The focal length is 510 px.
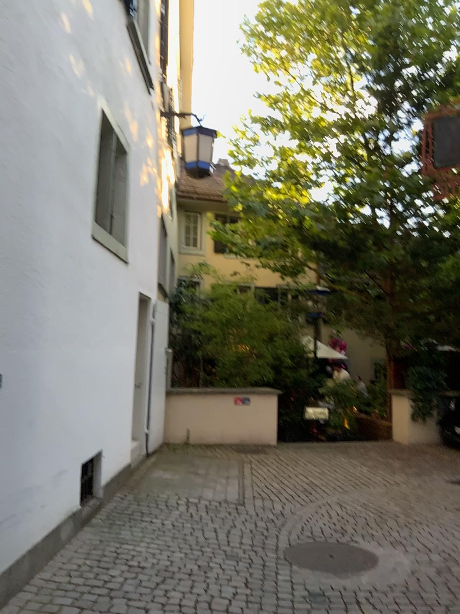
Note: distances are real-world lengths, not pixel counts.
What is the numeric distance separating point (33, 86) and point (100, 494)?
10.8 feet

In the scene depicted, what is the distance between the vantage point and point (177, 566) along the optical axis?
11.9 feet

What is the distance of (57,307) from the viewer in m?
3.37

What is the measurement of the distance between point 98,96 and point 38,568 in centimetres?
350

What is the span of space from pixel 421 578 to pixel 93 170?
3961 millimetres

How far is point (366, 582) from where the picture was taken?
360 cm

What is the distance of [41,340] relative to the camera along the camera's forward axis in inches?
122

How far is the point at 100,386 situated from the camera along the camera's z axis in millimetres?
4445

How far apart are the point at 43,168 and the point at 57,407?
155cm

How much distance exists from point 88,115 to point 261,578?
363cm

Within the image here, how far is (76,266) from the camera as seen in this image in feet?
12.3

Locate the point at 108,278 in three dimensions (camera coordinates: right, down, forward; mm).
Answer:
(-1101, -200, 4652)

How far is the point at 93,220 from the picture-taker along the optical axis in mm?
4195

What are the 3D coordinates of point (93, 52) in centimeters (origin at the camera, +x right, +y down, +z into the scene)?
(-106, -193, 400)

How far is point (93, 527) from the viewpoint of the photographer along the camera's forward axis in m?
4.03

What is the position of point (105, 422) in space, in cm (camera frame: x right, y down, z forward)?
(-111, 109, 459)

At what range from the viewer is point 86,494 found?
4074mm
